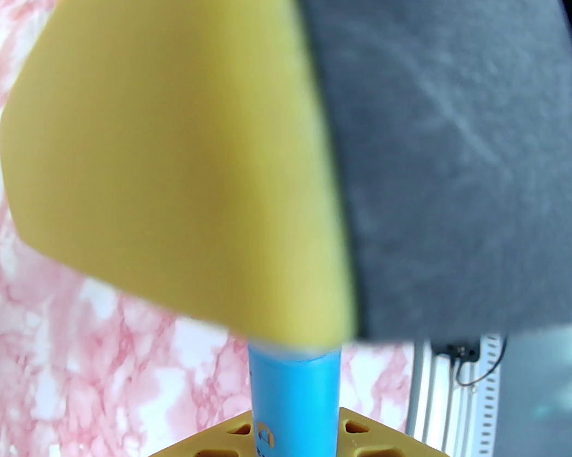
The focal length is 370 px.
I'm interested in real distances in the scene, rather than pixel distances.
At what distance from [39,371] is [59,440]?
52mm

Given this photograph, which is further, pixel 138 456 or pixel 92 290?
pixel 92 290

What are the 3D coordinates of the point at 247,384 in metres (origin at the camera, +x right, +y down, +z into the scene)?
(-0.029, 0.117, 0.261)

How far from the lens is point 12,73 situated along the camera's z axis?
0.289m

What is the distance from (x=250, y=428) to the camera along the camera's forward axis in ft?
0.254

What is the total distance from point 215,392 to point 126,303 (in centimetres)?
9.3

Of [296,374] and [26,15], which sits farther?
[26,15]

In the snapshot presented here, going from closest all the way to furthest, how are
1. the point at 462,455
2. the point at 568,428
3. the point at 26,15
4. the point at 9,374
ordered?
the point at 9,374, the point at 462,455, the point at 26,15, the point at 568,428

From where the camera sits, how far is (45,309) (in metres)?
0.224

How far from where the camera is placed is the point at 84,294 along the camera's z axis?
0.796 ft

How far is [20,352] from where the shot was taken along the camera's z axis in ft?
0.662

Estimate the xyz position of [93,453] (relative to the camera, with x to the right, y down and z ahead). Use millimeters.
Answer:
(-137, 156, 192)

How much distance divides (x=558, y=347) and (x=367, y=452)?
0.560 metres

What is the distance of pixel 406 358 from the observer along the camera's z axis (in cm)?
32.3

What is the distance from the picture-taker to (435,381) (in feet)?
1.066

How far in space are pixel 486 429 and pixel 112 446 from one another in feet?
1.226

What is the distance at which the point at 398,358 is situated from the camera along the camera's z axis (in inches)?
12.62

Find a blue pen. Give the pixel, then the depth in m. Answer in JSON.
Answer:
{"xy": [294, 385], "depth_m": 0.049}
